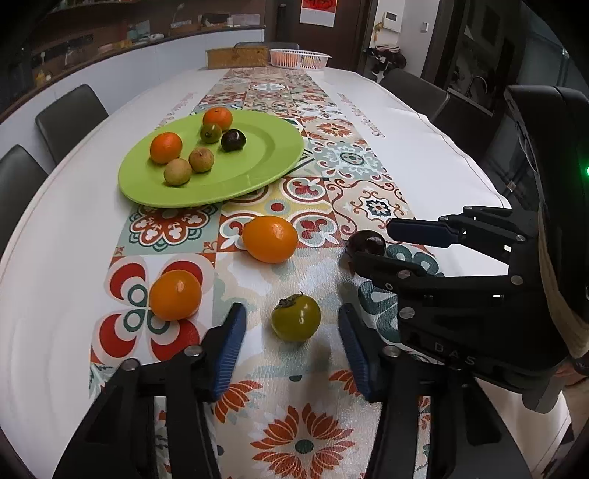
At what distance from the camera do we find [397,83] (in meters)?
0.600

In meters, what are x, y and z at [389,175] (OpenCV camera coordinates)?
(0.121, -0.093, 0.251)

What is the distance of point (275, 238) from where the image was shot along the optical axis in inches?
5.75

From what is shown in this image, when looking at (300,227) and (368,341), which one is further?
(300,227)

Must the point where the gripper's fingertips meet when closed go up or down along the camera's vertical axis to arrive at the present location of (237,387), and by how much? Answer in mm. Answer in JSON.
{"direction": "down", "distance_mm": 45}

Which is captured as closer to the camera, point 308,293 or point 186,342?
point 186,342

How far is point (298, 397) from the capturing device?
0.111 m

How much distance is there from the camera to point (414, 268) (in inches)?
4.30

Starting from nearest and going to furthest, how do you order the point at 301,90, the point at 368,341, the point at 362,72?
the point at 368,341
the point at 301,90
the point at 362,72

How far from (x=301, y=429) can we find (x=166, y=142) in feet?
0.925

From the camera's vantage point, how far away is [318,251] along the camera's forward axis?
173 millimetres

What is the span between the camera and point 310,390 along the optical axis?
11.4 cm

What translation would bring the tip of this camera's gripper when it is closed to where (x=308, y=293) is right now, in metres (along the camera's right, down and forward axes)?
(0.012, -0.006, 0.021)

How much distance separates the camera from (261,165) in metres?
0.214

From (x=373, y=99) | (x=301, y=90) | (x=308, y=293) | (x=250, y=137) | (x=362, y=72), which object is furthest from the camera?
(x=362, y=72)

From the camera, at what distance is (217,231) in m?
0.175

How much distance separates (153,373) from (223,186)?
0.160 metres

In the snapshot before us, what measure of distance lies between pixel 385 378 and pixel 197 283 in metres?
0.115

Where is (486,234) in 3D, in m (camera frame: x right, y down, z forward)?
(0.121, -0.010, 0.102)

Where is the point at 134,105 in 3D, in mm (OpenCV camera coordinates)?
(-426, -392, 408)

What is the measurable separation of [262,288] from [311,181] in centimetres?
12.7

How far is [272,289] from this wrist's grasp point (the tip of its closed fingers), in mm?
26

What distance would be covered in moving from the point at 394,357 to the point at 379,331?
0.244 feet

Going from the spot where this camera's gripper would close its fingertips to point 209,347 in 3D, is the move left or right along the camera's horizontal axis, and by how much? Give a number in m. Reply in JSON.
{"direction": "left", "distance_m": 0.033}

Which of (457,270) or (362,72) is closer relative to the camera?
(457,270)

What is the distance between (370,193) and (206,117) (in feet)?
0.742

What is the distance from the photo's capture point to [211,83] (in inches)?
19.25
